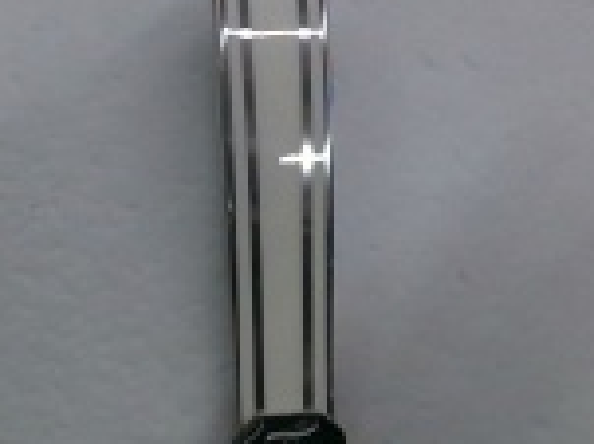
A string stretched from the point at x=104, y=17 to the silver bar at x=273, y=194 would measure 4.5 cm.
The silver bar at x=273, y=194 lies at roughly 14.1 cm from the camera.
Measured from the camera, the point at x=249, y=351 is 13.5 cm away.
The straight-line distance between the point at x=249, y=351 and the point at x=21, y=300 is 3.8 cm.
